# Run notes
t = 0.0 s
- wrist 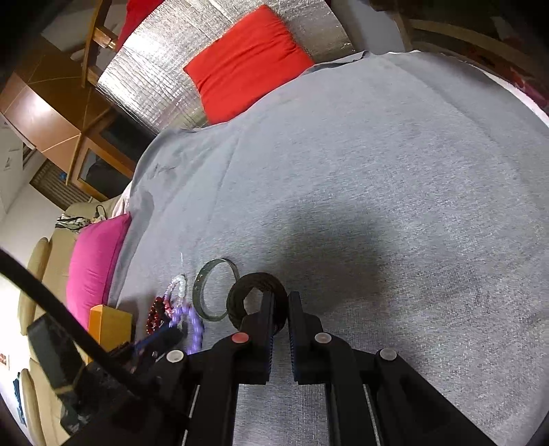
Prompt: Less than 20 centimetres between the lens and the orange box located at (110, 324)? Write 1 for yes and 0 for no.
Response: 0

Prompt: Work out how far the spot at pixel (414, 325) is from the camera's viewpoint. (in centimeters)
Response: 9.6

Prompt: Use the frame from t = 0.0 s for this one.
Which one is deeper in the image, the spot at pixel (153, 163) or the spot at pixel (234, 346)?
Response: spot at pixel (153, 163)

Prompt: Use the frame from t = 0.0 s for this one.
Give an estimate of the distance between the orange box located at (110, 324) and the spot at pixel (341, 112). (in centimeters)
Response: 46.8

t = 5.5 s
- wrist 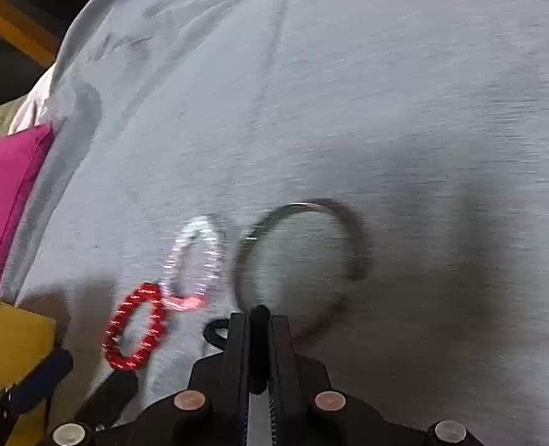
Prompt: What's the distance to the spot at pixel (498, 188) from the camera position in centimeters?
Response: 13.4

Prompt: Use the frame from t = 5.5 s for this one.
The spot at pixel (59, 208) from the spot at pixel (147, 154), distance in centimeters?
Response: 18.7

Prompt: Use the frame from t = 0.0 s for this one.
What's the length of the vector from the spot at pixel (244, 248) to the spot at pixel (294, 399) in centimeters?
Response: 14.0

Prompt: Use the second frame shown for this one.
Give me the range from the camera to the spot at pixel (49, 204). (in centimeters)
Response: 44.3

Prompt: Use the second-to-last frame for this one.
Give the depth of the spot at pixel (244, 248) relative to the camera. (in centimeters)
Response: 20.1

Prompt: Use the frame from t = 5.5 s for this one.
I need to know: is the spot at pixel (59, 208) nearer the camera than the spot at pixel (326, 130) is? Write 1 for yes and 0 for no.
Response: 0

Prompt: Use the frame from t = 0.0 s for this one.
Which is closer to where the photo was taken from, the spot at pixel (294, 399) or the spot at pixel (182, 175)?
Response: spot at pixel (294, 399)

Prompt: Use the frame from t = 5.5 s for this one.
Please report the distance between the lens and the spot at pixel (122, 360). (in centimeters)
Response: 22.0

